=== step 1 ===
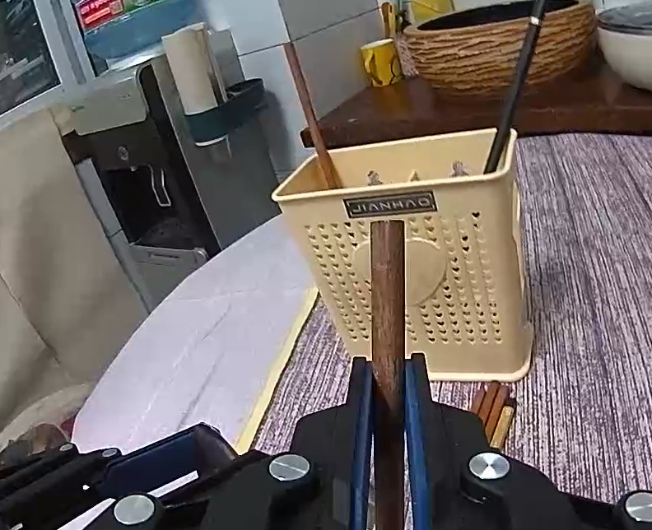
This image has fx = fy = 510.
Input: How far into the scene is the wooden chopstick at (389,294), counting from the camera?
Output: 11.2 centimeters
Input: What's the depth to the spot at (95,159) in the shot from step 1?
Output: 111.0 centimeters
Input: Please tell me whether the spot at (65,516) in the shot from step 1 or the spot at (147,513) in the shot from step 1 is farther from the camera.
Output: the spot at (65,516) in the shot from step 1
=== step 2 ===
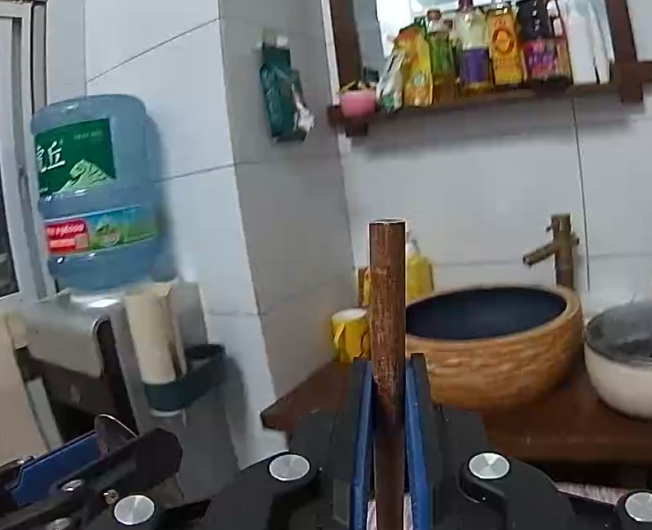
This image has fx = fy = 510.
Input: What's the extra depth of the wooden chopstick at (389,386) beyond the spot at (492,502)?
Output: 4.0 centimeters
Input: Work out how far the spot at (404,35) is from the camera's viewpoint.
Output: 105.7 centimeters
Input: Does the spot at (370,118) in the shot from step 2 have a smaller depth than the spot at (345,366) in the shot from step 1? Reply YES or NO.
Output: NO
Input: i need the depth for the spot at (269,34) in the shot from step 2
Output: 103.9 centimeters
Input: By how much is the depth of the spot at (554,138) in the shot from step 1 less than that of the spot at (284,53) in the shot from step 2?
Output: 43.3 centimeters
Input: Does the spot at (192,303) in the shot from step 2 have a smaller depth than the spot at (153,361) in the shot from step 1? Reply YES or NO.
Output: NO
